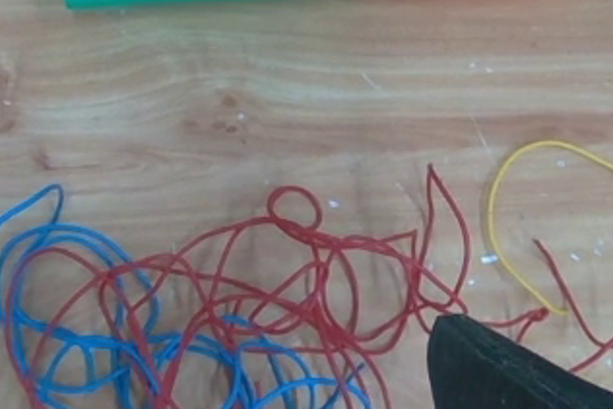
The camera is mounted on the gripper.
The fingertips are 17 centimetres off the tabletop.
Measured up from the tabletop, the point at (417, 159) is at 0 centimetres.
